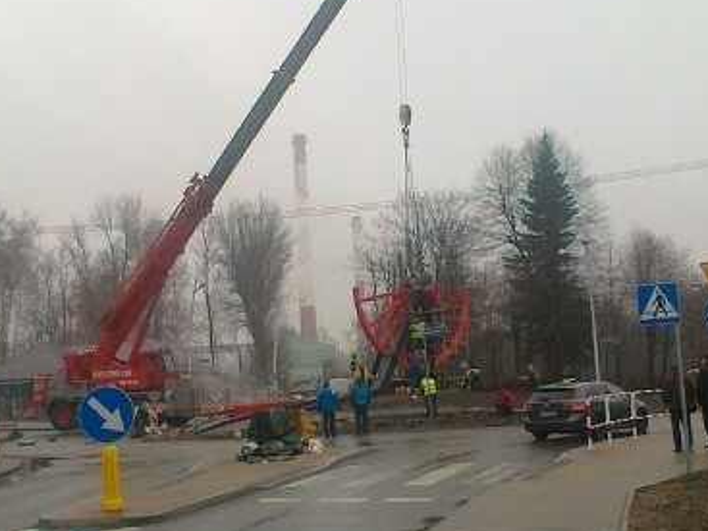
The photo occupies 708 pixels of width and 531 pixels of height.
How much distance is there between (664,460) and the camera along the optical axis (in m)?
20.8

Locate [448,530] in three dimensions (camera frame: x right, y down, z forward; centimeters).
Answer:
(104, 292, 1302)

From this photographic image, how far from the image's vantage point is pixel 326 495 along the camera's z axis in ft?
58.5

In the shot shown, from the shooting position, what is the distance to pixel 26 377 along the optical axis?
71690 millimetres

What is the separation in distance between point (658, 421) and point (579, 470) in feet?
56.4

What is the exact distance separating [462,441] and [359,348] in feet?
143

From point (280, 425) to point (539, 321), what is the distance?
126ft

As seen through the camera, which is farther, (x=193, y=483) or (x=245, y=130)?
(x=245, y=130)

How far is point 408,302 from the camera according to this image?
161 ft

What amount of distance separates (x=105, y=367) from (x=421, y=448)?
15.7 m

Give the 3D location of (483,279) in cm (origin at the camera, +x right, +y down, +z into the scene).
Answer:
(777, 82, 7128)

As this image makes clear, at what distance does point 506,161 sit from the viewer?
66823mm

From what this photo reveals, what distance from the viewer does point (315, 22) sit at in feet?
109

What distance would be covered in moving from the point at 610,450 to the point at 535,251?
1566 inches

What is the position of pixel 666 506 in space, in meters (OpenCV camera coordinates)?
(3.67, 2.83, 13.96)

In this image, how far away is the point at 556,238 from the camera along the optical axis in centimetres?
6296

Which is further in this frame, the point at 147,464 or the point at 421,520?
the point at 147,464

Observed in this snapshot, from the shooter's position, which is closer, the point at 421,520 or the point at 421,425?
the point at 421,520

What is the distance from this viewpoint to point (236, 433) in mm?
36248

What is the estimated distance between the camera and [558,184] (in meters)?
63.6

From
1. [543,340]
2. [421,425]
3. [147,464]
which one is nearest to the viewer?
[147,464]

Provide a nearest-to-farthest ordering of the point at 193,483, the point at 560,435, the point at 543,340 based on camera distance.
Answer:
1. the point at 193,483
2. the point at 560,435
3. the point at 543,340

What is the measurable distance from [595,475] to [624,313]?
55173 millimetres
